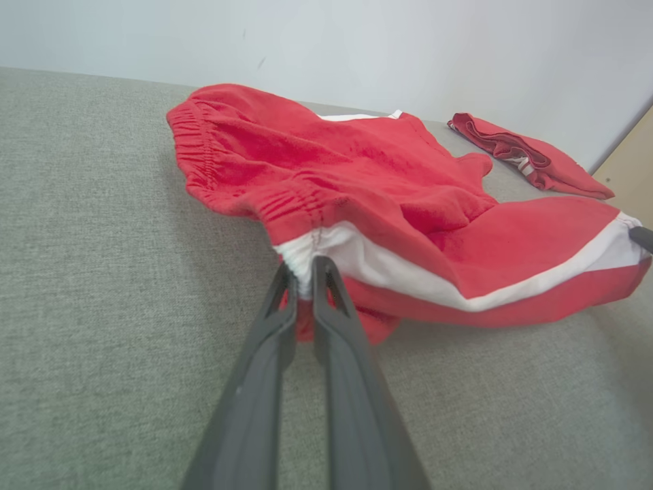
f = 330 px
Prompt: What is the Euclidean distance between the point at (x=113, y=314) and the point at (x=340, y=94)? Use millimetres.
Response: 605 mm

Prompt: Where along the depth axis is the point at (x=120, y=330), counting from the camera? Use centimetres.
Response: 13.1 cm

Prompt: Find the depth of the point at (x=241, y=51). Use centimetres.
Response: 51.8 cm

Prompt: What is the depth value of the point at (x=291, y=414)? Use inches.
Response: 5.3 in

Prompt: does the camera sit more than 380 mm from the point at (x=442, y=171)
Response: no

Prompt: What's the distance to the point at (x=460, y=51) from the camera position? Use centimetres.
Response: 68.3 cm

